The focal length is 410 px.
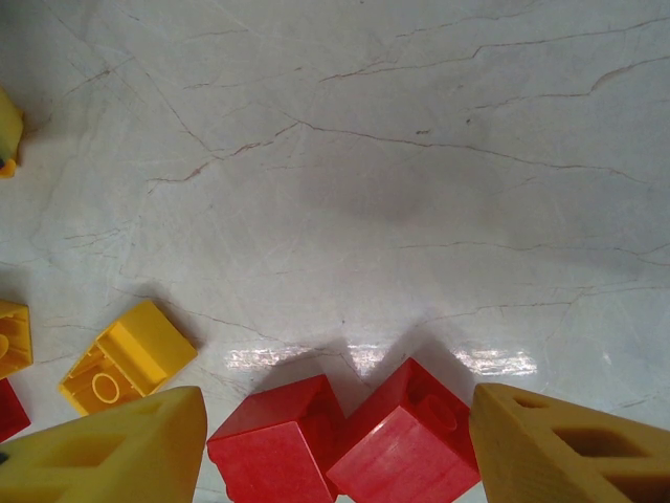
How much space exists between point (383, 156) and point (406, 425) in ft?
0.279

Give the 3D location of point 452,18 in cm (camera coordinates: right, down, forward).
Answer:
(3.7, -7.1, 12.4)

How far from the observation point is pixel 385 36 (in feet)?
0.428

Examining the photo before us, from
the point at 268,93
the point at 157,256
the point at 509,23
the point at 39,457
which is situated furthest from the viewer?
the point at 157,256

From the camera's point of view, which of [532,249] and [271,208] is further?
[271,208]

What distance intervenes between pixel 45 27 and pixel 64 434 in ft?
0.555

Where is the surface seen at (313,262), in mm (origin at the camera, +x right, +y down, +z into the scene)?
(-6, 4, 152)

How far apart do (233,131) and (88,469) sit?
0.390 ft

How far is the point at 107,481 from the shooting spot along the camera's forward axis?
0.056 m

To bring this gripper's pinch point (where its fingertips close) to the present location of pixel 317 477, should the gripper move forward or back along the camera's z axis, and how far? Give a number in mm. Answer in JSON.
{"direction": "forward", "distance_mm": 40}

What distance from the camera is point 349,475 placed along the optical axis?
129 millimetres

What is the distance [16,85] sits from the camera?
0.571ft

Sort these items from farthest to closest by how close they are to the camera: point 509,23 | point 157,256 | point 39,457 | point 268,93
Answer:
point 157,256 → point 268,93 → point 509,23 → point 39,457

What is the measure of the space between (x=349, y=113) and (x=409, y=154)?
25 millimetres

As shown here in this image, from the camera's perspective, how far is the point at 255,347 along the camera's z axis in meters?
0.167

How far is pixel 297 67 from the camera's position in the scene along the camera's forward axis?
0.459 feet

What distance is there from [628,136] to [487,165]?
1.53 inches

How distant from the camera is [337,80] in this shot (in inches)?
5.39

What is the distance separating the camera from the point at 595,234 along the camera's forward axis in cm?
12.5

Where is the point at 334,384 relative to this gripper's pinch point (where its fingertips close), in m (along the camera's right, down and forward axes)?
(0.000, 0.016, 0.067)

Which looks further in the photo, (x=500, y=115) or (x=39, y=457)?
(x=500, y=115)

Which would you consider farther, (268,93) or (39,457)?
(268,93)

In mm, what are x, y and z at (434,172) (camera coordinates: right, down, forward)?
(34, -26, 134)

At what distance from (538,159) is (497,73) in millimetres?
29

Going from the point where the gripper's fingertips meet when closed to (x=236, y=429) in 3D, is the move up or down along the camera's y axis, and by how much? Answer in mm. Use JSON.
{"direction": "down", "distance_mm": 27}

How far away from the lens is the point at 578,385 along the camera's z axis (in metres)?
0.135

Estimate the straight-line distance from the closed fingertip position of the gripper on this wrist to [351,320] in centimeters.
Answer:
6.1
